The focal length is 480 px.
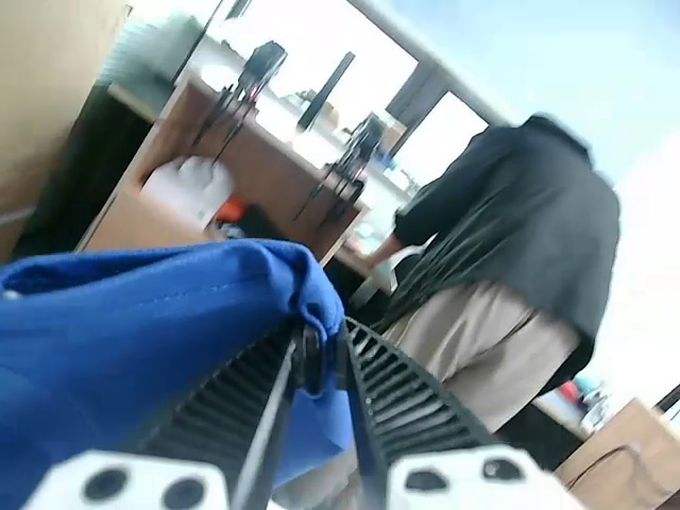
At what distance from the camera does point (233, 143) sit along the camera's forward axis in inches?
61.54

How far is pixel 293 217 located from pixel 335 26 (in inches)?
48.86

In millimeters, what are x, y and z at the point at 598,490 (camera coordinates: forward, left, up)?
(1714, -886, -839)

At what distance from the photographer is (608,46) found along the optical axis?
2341 mm

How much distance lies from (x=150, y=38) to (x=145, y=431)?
204.3 cm

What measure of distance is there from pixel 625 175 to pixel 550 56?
2.402 feet

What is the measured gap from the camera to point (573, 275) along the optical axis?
1.172 meters

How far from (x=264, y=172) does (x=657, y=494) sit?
5.589 feet

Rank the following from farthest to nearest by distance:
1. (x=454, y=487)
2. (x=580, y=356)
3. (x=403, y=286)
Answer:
(x=403, y=286) → (x=580, y=356) → (x=454, y=487)

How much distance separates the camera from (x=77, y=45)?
1.482 metres

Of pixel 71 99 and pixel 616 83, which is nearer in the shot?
pixel 71 99

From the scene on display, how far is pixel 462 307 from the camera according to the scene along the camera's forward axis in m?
1.177

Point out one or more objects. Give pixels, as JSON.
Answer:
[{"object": "blue shirt", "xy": [138, 350]}]

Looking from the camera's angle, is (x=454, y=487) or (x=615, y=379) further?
(x=615, y=379)

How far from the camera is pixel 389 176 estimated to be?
232.8 cm

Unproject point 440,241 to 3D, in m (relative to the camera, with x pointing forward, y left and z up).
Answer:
(1.408, -0.264, 0.040)

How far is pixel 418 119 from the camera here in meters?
2.487

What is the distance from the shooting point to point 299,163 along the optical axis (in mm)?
1510
